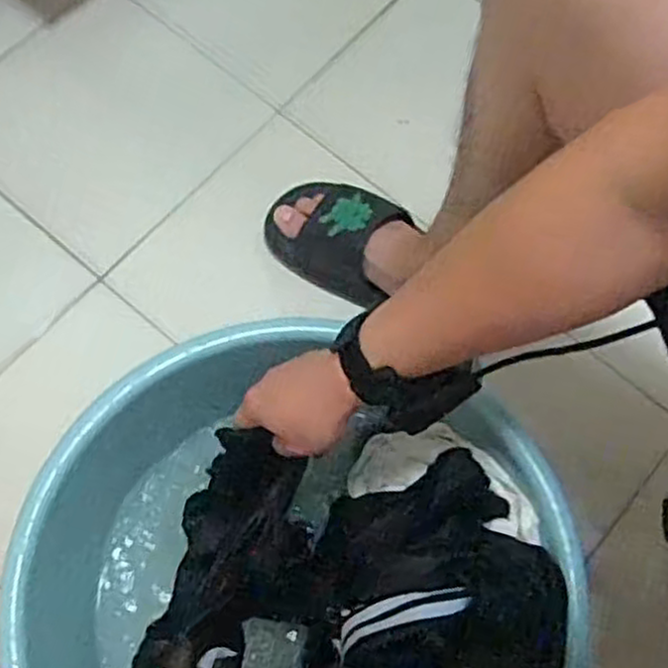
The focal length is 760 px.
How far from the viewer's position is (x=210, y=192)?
2.977 feet

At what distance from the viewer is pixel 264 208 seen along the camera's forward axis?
2.975 ft

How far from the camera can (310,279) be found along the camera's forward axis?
2.848ft

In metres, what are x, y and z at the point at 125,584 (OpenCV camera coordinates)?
(-0.199, 0.238, 0.708)

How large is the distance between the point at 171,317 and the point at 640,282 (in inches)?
22.88

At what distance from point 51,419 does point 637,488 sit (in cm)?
63.1

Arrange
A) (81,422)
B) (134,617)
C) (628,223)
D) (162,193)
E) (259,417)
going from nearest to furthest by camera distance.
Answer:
(628,223)
(259,417)
(81,422)
(134,617)
(162,193)

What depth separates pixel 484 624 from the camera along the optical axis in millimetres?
579

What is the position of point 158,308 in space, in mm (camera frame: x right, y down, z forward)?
(-198, -28, 858)

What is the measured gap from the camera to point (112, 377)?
0.837 meters

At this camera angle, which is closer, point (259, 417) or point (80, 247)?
point (259, 417)

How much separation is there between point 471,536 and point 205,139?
1.870 ft

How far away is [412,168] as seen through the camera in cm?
90.6

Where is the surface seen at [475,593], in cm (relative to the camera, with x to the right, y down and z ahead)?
(11.2, 20.6, 59.0)

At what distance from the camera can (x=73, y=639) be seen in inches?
26.40

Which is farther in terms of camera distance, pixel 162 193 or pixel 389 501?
pixel 162 193

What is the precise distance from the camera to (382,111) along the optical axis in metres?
0.955

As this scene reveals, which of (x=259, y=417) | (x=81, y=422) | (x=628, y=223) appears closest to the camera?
(x=628, y=223)

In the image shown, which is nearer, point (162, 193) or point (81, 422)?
point (81, 422)

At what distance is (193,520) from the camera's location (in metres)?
0.691

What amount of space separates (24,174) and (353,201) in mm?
381

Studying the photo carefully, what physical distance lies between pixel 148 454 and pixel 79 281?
9.07 inches

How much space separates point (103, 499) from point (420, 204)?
467 millimetres
